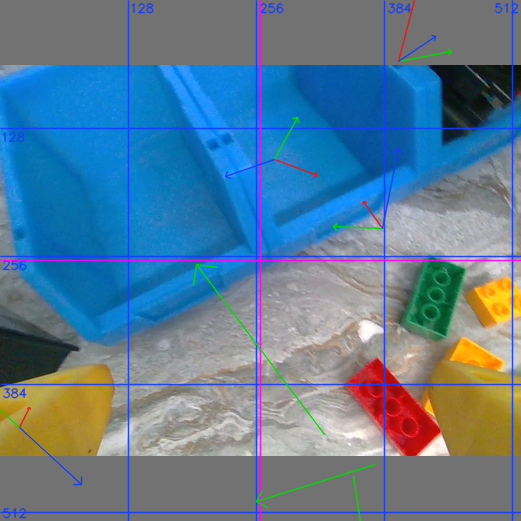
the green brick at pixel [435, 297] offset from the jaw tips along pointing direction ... 158 millimeters
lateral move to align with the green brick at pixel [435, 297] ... 139 millimeters right
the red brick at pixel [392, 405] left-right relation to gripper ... Right
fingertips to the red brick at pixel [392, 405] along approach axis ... 96 millimeters
